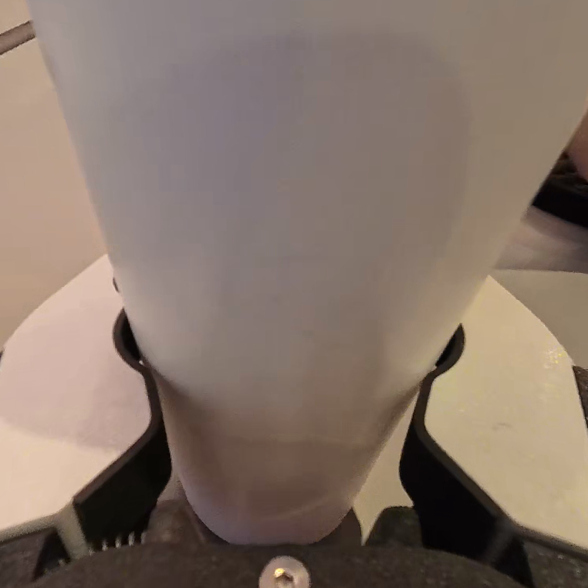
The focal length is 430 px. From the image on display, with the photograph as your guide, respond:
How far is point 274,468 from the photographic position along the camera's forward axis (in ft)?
0.305

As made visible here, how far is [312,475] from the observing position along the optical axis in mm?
97

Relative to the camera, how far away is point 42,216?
0.767 feet

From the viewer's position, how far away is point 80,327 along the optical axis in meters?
0.092

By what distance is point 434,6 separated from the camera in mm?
34

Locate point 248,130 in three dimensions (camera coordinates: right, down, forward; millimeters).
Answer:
(-4, -16, 41)

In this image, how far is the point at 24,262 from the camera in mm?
214

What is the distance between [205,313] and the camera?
6.2cm

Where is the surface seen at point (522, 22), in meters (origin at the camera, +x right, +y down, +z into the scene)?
(0.019, -0.023, 0.036)

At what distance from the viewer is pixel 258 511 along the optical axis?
11.0 cm

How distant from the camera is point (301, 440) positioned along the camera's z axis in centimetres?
8.4

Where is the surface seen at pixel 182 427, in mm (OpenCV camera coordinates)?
(-25, 29, 96)
